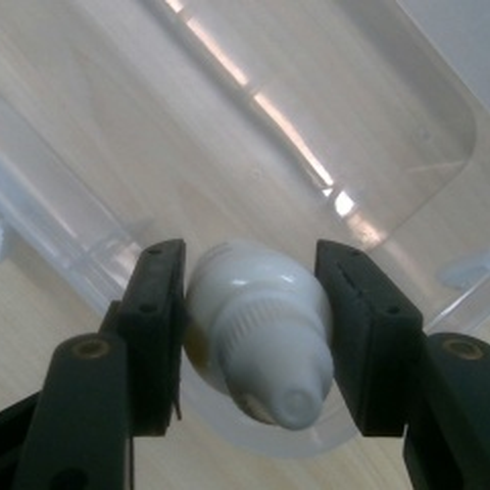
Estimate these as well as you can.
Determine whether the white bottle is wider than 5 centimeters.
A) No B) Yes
A)

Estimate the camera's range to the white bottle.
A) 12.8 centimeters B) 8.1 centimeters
B)

